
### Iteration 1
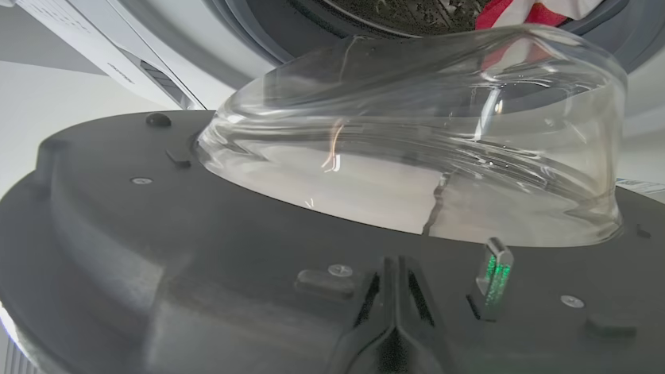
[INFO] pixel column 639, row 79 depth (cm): 28.0
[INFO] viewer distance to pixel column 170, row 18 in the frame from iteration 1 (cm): 31.1

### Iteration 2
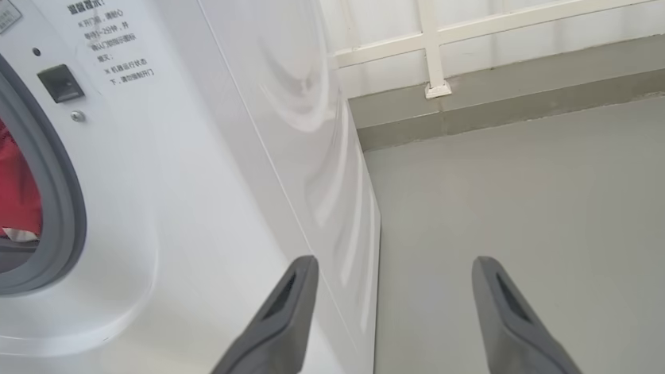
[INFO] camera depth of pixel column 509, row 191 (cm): 74.0
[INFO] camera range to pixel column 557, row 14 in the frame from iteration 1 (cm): 32.5
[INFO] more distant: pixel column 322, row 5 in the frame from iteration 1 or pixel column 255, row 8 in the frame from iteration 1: pixel column 322, row 5 in the frame from iteration 1
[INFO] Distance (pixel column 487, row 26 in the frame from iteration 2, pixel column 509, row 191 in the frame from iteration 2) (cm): 44.2
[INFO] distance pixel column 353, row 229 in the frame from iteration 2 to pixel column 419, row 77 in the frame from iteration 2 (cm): 66.1
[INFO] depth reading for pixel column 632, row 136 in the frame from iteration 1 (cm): 37.2
